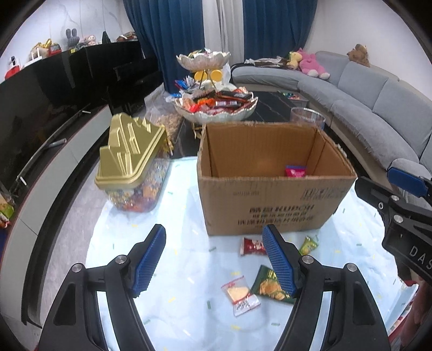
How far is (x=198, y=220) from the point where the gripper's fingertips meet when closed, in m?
0.200

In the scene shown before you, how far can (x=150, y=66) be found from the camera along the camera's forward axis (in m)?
1.797

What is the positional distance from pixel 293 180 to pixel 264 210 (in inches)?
2.64

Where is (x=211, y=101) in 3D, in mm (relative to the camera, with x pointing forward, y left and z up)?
(472, 11, 254)

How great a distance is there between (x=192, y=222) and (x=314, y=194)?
229mm

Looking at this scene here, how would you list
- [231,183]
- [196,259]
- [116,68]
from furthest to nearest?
[116,68] > [196,259] > [231,183]

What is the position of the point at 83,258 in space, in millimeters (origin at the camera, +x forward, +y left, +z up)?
(644, 727, -415)

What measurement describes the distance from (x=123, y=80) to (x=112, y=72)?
0.174 meters

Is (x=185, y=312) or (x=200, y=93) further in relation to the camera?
(x=200, y=93)

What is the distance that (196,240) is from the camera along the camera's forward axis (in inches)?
11.62

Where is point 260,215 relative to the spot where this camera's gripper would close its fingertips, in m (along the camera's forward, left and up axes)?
(0.106, -0.069, -0.012)

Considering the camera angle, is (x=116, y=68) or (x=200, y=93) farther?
(x=116, y=68)

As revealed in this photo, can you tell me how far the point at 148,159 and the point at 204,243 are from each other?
0.198 metres

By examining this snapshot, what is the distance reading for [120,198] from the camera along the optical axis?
0.314 metres

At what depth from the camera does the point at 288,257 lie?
0.254 ft

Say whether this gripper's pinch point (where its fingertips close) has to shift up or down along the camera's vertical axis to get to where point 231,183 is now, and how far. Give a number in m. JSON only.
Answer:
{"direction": "up", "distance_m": 0.035}

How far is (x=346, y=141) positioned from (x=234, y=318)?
4.242ft

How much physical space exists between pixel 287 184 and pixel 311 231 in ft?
0.562

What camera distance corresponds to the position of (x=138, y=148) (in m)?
0.307

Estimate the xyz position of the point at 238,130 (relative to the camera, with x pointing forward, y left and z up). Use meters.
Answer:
(0.293, -0.045, 0.098)

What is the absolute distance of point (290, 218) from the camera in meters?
0.243

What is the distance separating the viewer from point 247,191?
197mm

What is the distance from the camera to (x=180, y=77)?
213.5 cm

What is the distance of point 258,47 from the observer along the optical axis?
5.955 feet

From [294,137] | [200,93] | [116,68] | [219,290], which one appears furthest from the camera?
[116,68]

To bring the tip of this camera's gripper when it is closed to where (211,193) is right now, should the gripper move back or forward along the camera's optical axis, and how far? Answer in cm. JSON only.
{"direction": "forward", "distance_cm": 7.2}

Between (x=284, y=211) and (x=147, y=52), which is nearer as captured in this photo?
(x=284, y=211)
